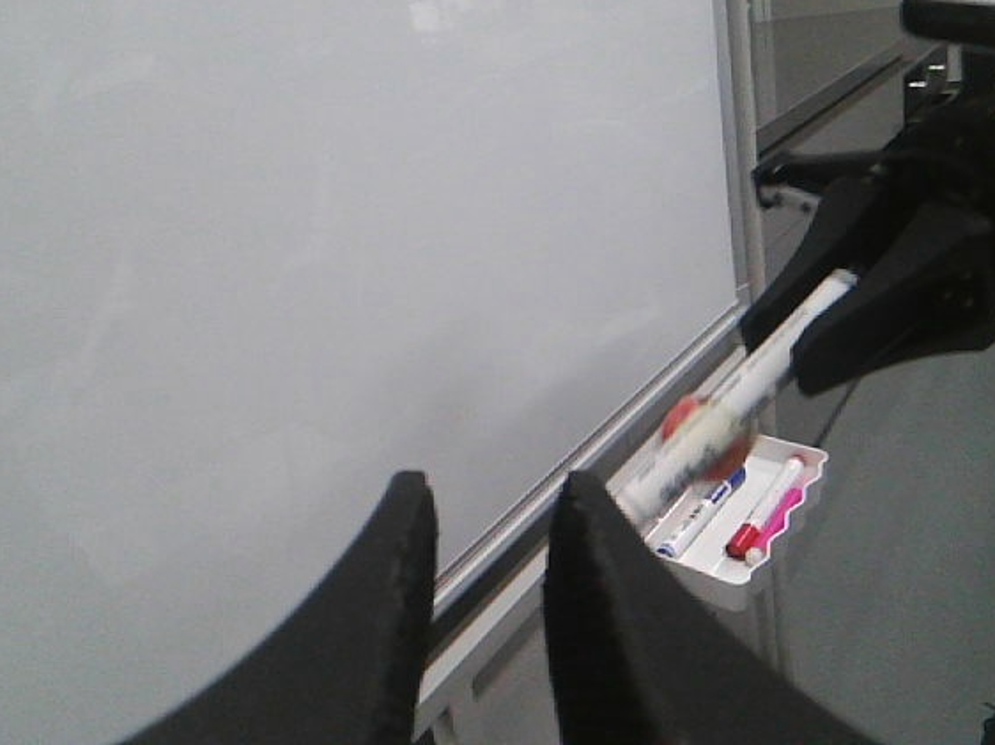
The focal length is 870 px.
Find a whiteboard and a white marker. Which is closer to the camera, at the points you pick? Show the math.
Whiteboard: at (324, 195), depth ≈ 38.7 cm
White marker: at (710, 430), depth ≈ 26.3 cm
Compare the depths: 26.3 < 38.7
Answer: white marker
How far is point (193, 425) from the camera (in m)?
0.341
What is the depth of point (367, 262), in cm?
40.9
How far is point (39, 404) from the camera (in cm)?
29.4
